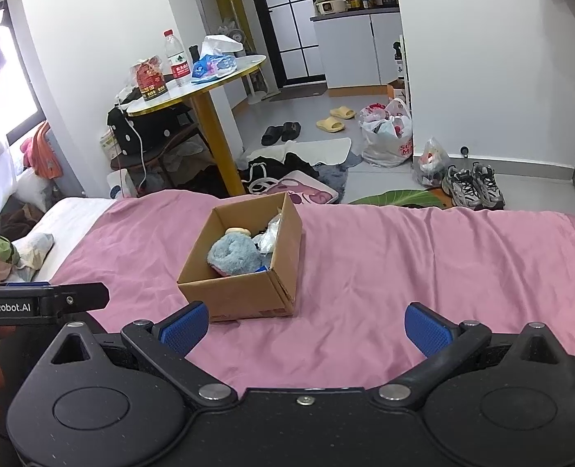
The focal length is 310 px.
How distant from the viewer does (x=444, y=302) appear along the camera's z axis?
367 mm

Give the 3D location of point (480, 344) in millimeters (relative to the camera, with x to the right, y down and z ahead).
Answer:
(55, 32, 70)

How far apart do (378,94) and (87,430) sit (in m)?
2.64

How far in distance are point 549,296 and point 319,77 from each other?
306.5 centimetres

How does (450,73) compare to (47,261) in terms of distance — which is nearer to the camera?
(47,261)

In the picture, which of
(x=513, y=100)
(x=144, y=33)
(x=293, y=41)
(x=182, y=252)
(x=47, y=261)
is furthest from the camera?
(x=293, y=41)

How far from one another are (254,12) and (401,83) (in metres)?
1.93

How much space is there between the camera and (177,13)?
1.25m

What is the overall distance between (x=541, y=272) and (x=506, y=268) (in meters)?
0.06

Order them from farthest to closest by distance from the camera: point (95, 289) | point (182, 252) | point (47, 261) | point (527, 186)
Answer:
1. point (527, 186)
2. point (47, 261)
3. point (182, 252)
4. point (95, 289)

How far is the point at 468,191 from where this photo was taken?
1.05m

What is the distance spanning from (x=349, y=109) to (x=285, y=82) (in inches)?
53.29

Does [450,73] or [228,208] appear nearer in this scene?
[228,208]

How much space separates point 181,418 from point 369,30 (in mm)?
2568

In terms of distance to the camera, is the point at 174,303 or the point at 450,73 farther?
the point at 450,73

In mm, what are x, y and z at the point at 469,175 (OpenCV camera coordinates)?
(734, -237, 1060)

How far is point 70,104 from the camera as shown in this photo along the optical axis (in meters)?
1.19

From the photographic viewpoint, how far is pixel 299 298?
1.502 feet

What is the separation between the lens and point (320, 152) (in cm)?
170.8

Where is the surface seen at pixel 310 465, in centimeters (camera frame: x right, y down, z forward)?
(0.3, 3.7, 3.8)

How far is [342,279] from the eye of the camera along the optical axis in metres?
0.46

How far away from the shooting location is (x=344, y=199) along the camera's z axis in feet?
4.45

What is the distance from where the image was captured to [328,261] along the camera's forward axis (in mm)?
500
